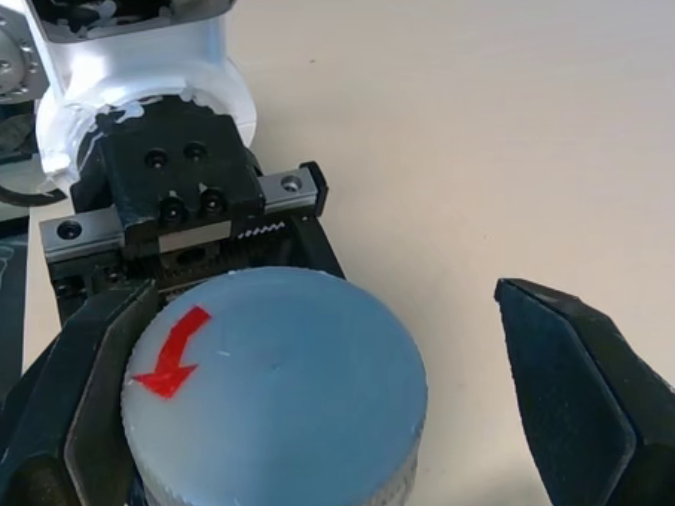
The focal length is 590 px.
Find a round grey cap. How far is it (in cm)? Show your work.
Position in the image: (277, 384)
Opposite edges: (124, 390), (423, 411)
Apparent span = √((423 − 124)² + (411 − 390)²) = 300 px
Physical span ≈ 4.9 cm
Depth = focal length × physical span / apparent span = 590 × 4.9 / 300 = 9.6 cm
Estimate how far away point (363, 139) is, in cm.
46.1
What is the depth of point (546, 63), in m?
0.526
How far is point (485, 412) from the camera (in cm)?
31.0
